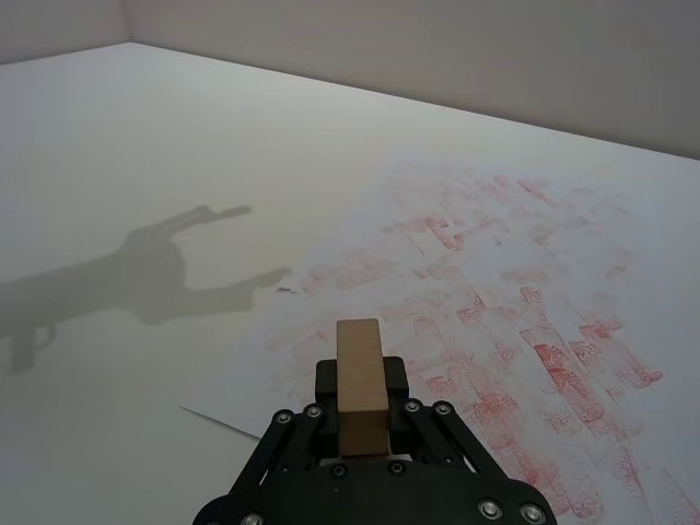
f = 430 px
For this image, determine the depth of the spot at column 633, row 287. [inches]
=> 9.6
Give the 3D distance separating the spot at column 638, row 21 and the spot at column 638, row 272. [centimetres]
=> 25.2
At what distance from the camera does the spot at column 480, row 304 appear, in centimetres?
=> 23.2
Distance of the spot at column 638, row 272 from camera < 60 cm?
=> Yep
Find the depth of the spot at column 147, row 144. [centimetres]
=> 39.2
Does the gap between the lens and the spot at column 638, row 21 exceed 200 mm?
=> Yep
